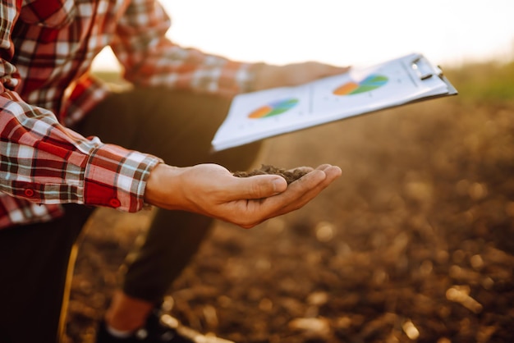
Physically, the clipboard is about 0.28 meters in length.
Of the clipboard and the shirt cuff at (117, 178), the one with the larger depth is the clipboard.
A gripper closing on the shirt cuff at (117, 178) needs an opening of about 0.07 meters.
